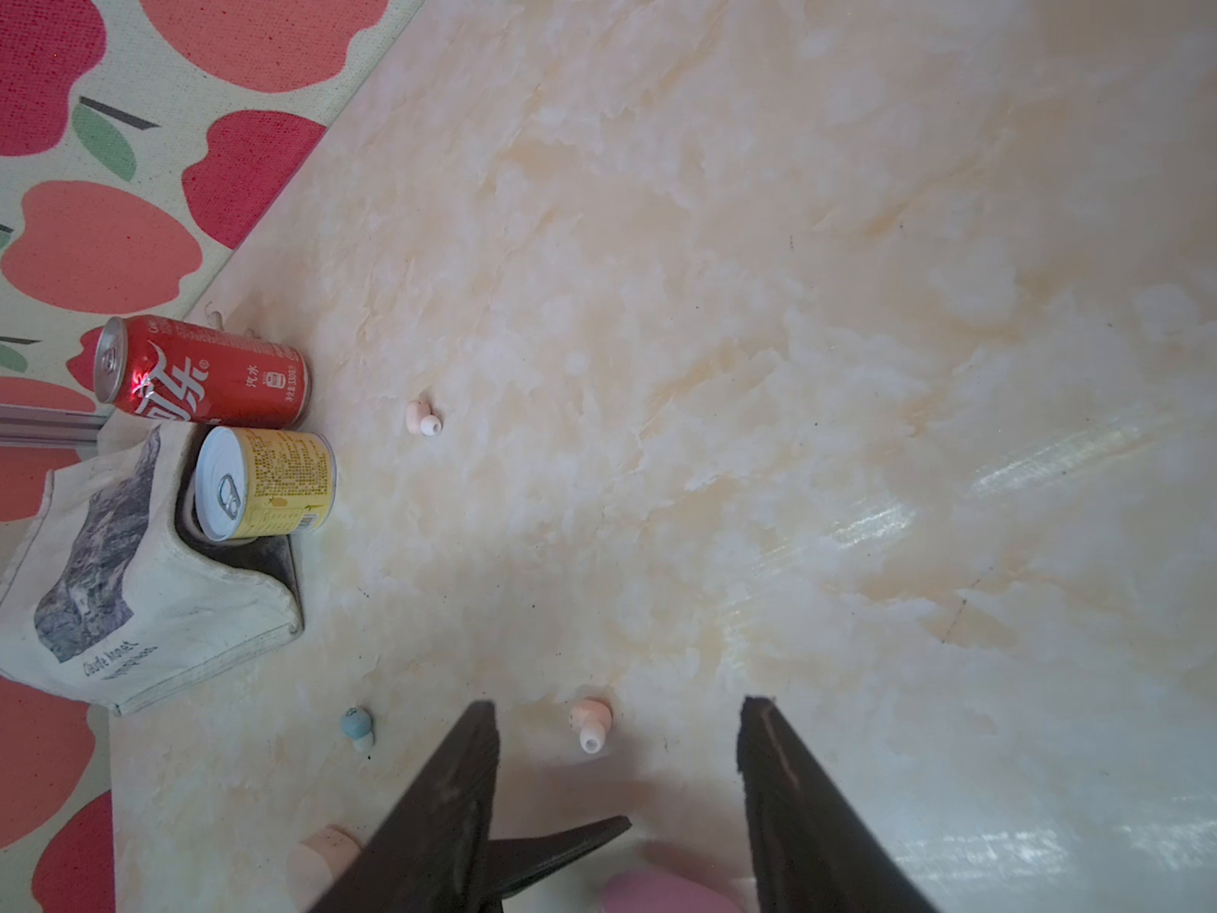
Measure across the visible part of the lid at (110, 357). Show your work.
Physical size: about 5.3 cm
Opposite edges: (106, 403), (114, 317)
Size in the image = sqrt((114 - 106)^2 + (403 - 317)^2) = 86 px
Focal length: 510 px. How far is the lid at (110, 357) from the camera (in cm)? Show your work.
Distance from the camera = focal length * physical size / size in the image = 510 * 5.3 / 86 = 31.4 cm
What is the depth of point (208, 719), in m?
0.471
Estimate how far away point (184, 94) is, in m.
0.427
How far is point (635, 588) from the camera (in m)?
0.253
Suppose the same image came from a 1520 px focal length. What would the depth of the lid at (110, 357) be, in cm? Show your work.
Distance from the camera = focal length * physical size / size in the image = 1520 * 5.3 / 86 = 93.7 cm
